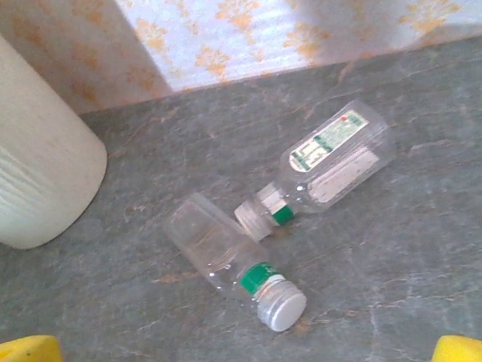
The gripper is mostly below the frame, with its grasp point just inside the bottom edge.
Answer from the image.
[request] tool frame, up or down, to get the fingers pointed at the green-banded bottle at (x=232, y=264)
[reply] down
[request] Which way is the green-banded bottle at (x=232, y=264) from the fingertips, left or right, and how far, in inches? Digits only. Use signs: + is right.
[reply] -0.5
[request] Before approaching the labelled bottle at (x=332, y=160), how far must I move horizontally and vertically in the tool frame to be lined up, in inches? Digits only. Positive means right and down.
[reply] [3.0, 1.2]
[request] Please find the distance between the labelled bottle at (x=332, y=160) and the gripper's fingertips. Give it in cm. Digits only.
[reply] 26.4
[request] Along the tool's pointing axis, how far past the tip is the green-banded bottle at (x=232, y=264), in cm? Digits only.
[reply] 20.7
